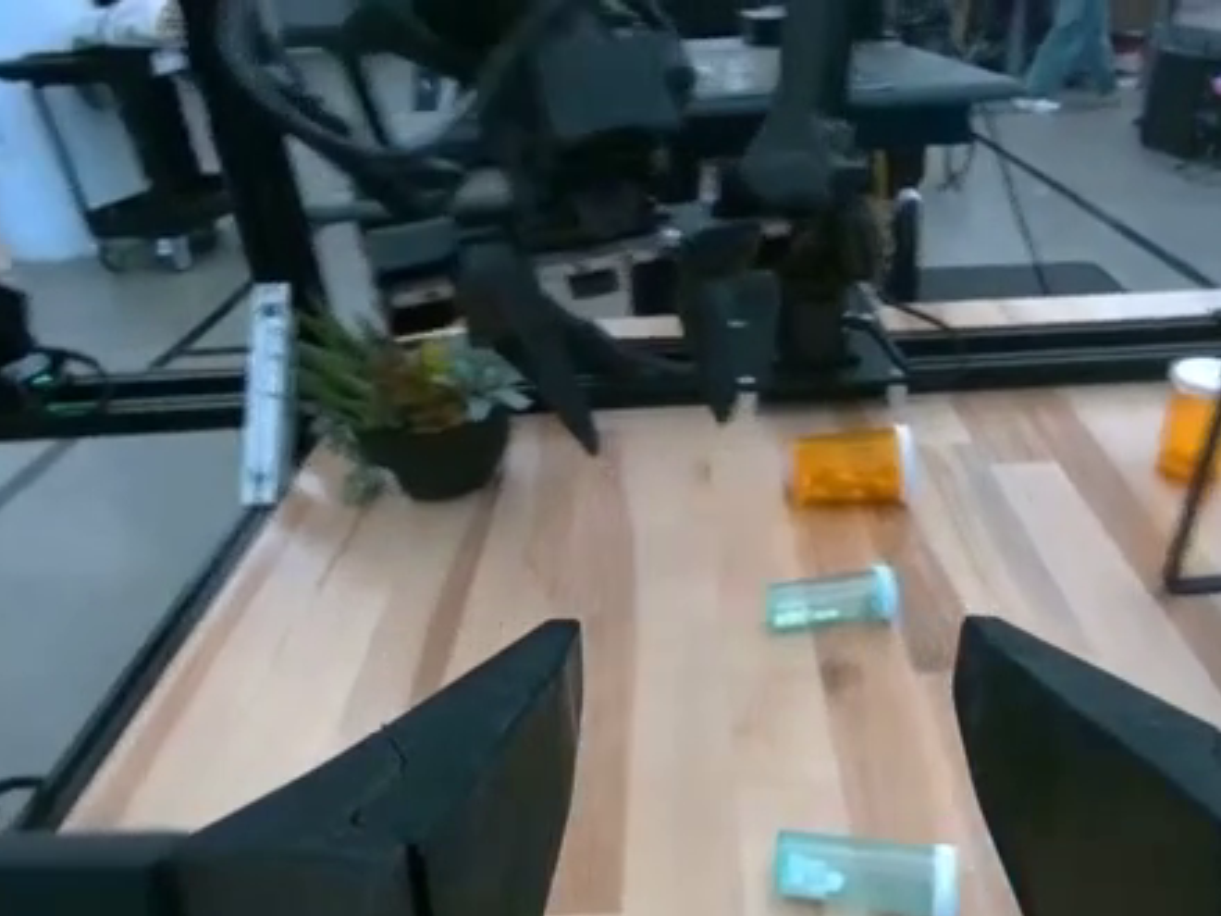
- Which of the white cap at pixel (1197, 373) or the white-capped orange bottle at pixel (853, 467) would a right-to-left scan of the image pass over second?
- the white-capped orange bottle
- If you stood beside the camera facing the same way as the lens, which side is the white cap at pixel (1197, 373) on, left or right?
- right
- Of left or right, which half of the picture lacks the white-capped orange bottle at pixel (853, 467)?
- left
